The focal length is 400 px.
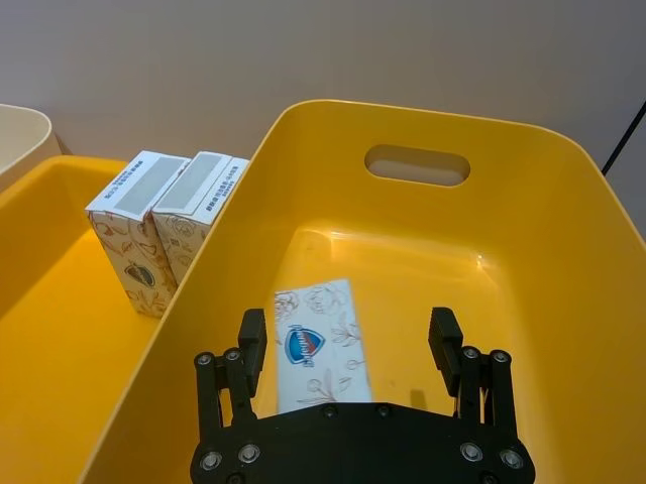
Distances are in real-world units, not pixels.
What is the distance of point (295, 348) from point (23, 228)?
0.210 metres

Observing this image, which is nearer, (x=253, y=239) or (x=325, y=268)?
(x=253, y=239)

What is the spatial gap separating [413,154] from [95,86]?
0.256m

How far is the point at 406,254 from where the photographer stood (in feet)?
1.118

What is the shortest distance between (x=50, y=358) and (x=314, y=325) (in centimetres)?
17.5

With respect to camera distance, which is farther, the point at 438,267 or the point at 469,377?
the point at 438,267

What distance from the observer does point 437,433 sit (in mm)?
114

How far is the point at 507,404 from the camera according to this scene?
12.9cm

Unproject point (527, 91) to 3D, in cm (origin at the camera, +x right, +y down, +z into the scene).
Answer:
(13.3, -9.9, 25.7)

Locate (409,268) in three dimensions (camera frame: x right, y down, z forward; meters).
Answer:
(0.070, 0.022, 0.331)

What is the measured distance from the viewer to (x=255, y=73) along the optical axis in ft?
0.922

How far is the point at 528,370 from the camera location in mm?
260

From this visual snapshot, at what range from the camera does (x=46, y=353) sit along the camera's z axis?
0.259 m

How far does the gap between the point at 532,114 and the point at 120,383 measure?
0.322 metres

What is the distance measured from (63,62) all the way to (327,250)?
253 millimetres

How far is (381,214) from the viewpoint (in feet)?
1.111

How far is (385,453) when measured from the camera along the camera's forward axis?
0.355 ft

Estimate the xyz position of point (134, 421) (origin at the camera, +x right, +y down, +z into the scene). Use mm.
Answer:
(-64, 61, 132)

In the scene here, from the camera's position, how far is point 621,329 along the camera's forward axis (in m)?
0.192

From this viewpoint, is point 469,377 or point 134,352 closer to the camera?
point 469,377

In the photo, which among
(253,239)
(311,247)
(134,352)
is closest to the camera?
(253,239)

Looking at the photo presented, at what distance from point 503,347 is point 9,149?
17.90 inches

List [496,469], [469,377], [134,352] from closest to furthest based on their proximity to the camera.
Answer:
[496,469], [469,377], [134,352]
